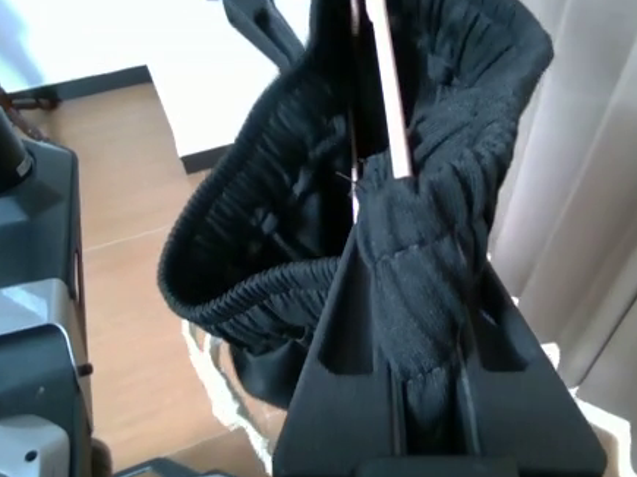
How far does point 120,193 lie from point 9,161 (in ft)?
4.312

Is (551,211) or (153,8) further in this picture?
(153,8)

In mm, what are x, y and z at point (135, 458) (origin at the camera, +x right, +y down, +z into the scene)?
(-425, 517, 1135)

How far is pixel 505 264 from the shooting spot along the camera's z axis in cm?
130.4

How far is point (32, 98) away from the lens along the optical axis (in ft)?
6.833

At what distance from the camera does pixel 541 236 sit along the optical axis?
1.112m

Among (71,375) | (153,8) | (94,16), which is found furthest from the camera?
(94,16)

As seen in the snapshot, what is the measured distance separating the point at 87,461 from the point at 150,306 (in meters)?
1.056

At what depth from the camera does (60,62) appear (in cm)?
201.8

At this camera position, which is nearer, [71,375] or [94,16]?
[71,375]

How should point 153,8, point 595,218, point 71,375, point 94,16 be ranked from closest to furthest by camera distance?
point 71,375 → point 595,218 → point 153,8 → point 94,16

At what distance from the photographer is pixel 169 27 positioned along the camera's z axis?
1.468 meters

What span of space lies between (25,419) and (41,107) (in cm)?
209.9

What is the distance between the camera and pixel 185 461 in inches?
44.05

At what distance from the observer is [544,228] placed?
1.088 m

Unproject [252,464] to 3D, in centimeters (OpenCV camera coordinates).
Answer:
(-15.1, 52.7, 110.1)

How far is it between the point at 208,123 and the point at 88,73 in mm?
725

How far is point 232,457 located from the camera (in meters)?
1.121

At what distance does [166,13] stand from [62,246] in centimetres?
119.0

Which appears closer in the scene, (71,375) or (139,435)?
(71,375)

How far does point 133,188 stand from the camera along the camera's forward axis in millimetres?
1770

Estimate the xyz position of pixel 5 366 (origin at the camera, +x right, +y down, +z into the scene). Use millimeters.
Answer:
(-256, 106, 410)

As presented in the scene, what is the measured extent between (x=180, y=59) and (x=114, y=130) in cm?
63.0
